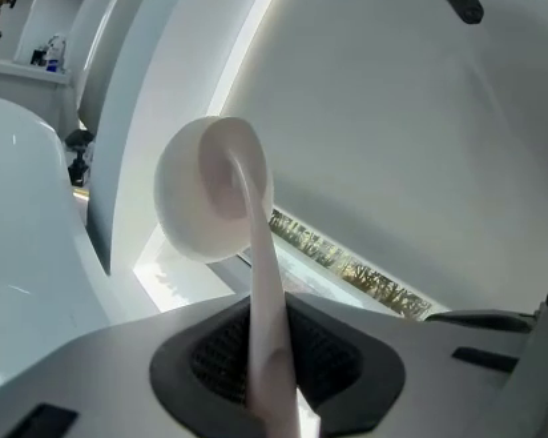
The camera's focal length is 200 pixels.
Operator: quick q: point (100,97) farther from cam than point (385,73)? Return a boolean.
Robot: true
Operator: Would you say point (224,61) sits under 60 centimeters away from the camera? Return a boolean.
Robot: true
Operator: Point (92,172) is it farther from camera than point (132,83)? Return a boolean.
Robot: true
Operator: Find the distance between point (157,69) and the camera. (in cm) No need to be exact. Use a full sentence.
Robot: Judging by eye, point (157,69) is 26 centimeters from the camera.
